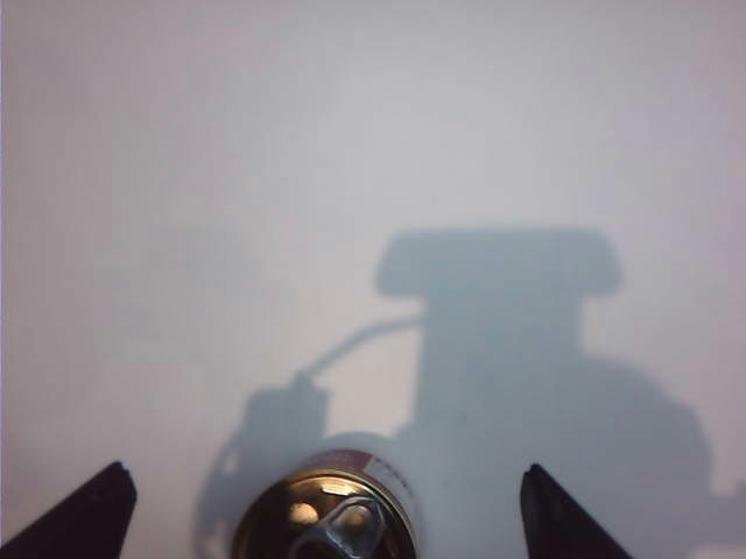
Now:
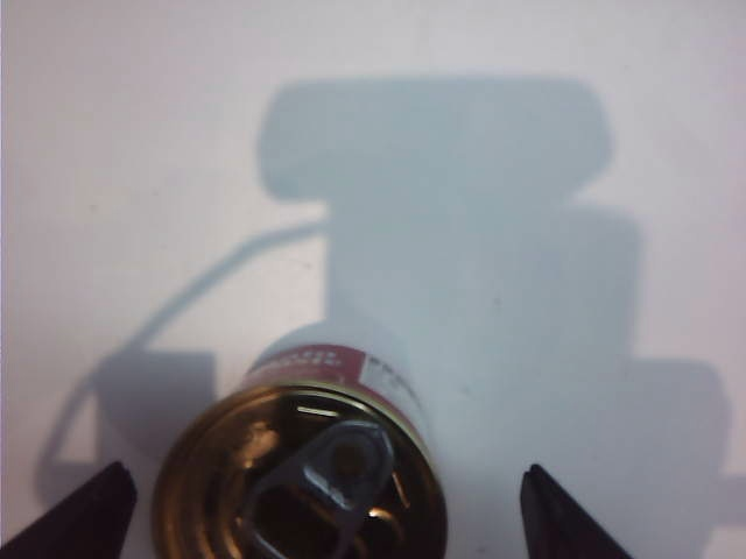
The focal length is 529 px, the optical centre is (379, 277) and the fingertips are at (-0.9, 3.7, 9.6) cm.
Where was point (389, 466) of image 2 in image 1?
[381, 529]
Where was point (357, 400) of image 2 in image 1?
[360, 482]
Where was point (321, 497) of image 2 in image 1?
[337, 550]
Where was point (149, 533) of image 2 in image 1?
out of view
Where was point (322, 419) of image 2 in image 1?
[339, 497]
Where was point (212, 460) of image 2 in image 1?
[268, 524]
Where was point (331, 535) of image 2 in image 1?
out of view
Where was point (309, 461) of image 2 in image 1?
[329, 525]
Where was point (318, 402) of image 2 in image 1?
[337, 485]
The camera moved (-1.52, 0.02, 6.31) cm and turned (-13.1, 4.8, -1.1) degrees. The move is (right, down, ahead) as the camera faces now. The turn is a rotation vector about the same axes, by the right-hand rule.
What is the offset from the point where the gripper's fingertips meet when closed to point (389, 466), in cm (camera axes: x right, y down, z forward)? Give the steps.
In image 1: (381, 529)
Lens distortion: small
Corrected for the turn = (381, 529) rotated by (13.1, -4.8, 1.1) degrees = (335, 393)
Disparity in y = 393 - 466 = -73 px
Pixels from centre = 393 - 277 = 116 px
Depth = (focal length * move down - pixels from centre * move ahead) / disparity = (529 * 0.02 - 116 * 6.31) / (-73) = (10.58 - 731.96) / (-73) = -721.38 / (-73) = 9.9 cm
Right of the camera = (x - centre x) * depth / focal length = (389 - 379) * 9.9 / 529 = 0.2 cm
Down from the camera = (y - centre y) * depth / focal length = (466 - 277) * 9.9 / 529 = 3.5 cm
Offset = (right, down, depth) - fingertips = (0.2, 3.5, 9.9) - (-0.9, 3.7, 9.6) = (1.1, -0.2, 0.3) cm
If I closed now, would that point be between the fingertips? yes
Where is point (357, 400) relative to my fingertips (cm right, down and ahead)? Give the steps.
In image 1: (360, 482)
Lens distortion: small
Corrected for the turn = (360, 482) rotated by (13.1, -4.8, 1.1) degrees = (315, 352)
Disparity in y = 352 - 400 = -48 px
Pixels from centre = 352 - 277 = 75 px
Depth = (focal length * move down - pixels from centre * move ahead) / disparity = (529 * 0.02 - 75 * 6.31) / (-48) = (10.58 - 473.25) / (-48) = -462.67 / (-48) = 9.6 cm
Right of the camera = (x - centre x) * depth / focal length = (357 - 379) * 9.6 / 529 = -0.4 cm
Down from the camera = (y - centre y) * depth / focal length = (400 - 277) * 9.6 / 529 = 2.2 cm
Offset = (right, down, depth) - fingertips = (-0.4, 2.2, 9.6) - (-0.9, 3.7, 9.6) = (0.5, -1.5, 0.0) cm
If I closed now, would that point be between the fingertips? maybe
